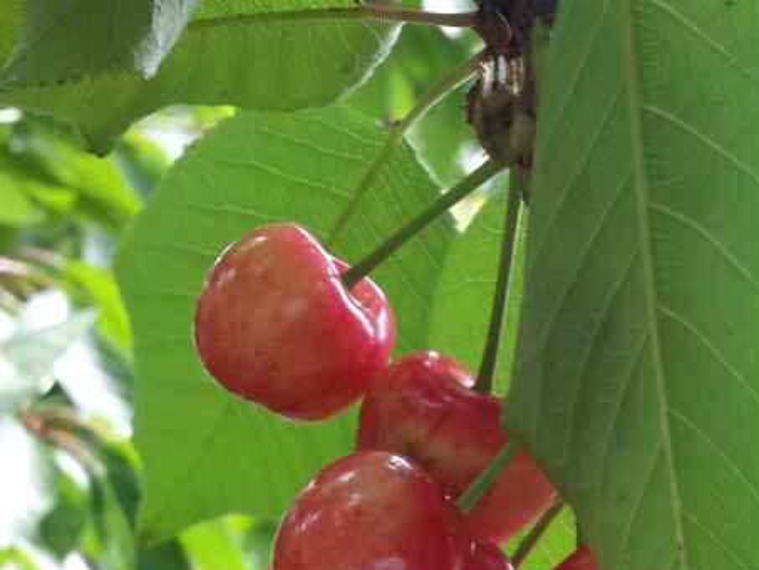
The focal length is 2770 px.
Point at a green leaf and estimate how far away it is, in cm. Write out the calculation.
Pixel: (171, 277)
Endpoints: (158, 538), (329, 109)
Span in the image = sqrt((329 - 158)^2 + (538 - 109)^2) = 462 px
Physical span ≈ 5.9 cm
Depth = focal length * physical span / span in the image = 2770 * 5.9 / 462 = 35.4 cm
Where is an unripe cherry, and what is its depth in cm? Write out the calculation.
Pixel: (290, 326)
Endpoints: (213, 265), (369, 384)
Span in the image = sqrt((369 - 213)^2 + (384 - 265)^2) = 196 px
Physical span ≈ 2.0 cm
Depth = focal length * physical span / span in the image = 2770 * 2.0 / 196 = 28.3 cm
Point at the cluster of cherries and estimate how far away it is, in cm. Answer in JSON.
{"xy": [401, 520], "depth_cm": 26.4}
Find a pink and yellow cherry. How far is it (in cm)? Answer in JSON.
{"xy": [367, 559], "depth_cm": 26.3}
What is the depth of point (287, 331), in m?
0.285
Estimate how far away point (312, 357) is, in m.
0.287
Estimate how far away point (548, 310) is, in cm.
24.3
